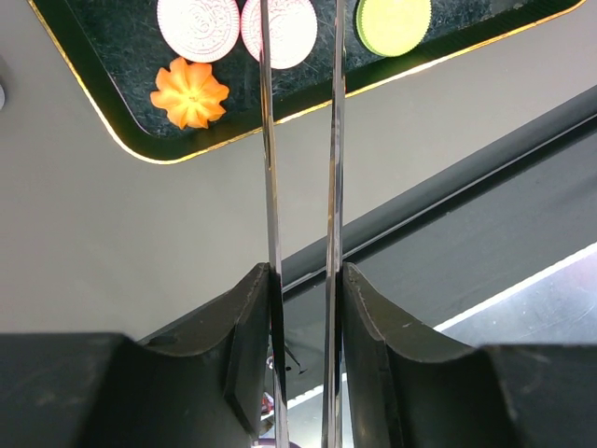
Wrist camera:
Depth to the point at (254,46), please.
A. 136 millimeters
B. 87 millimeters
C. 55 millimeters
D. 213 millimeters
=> D. 213 millimeters
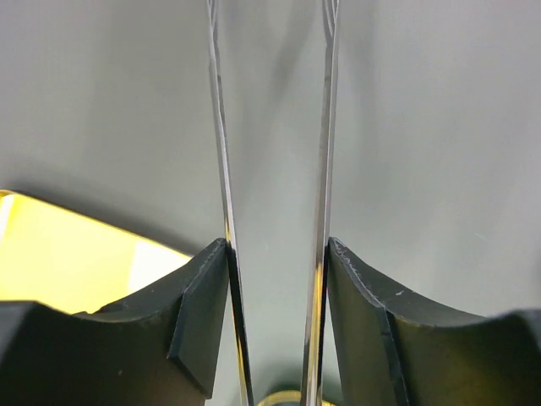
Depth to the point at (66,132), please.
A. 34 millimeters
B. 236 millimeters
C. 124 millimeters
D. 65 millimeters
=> B. 236 millimeters
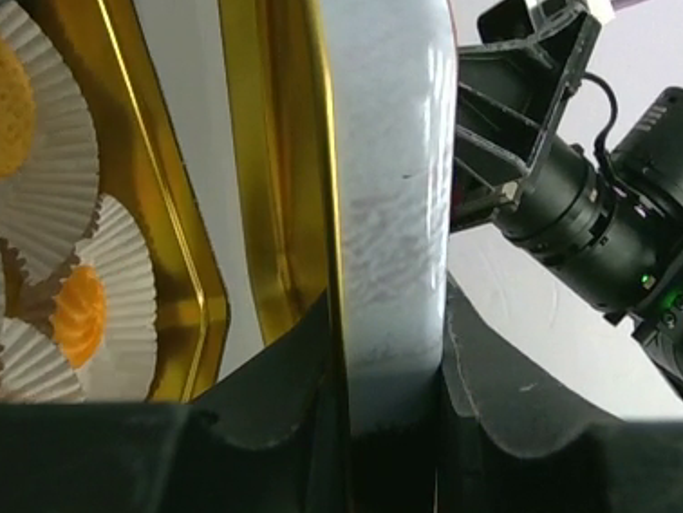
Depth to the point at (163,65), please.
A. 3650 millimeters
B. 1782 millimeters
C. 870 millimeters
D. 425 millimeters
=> D. 425 millimeters
